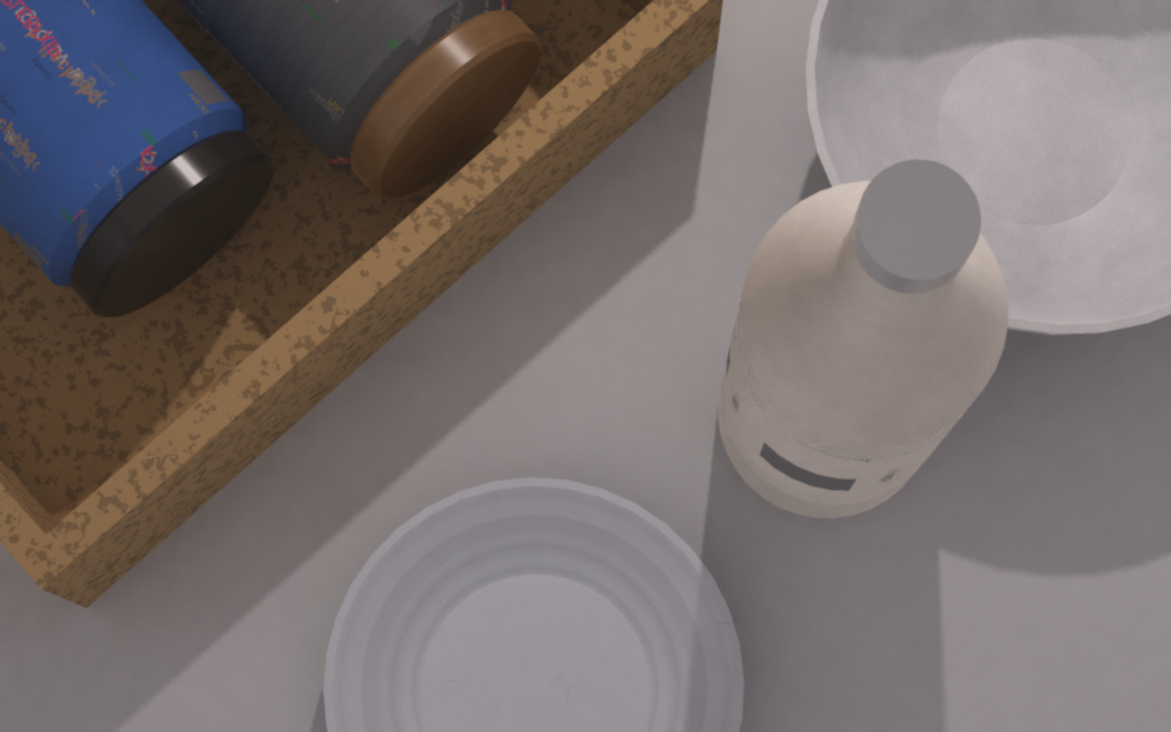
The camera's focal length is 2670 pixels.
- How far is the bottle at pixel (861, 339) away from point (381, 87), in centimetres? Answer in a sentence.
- Measured point to point, the bottle at pixel (861, 339) and point (381, 87) are 23.2 centimeters apart.
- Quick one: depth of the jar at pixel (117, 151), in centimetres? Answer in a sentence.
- The jar at pixel (117, 151) has a depth from the camera of 87.0 centimeters.
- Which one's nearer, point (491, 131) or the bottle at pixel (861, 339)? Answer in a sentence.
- Point (491, 131) and the bottle at pixel (861, 339) differ in depth, and the closer of them is the bottle at pixel (861, 339).
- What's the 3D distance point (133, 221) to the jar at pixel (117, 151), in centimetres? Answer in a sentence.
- In the real scene, point (133, 221) and the jar at pixel (117, 151) are separated by 2.3 centimeters, point to point.
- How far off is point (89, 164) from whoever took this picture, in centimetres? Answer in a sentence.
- Relative to the camera, point (89, 164) sits at a depth of 87.0 centimeters.
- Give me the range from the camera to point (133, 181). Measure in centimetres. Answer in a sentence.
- Seen from the camera, point (133, 181) lies at a depth of 87.3 centimeters.
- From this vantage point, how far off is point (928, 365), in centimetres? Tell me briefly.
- Point (928, 365) appears at a camera distance of 72.5 centimeters.
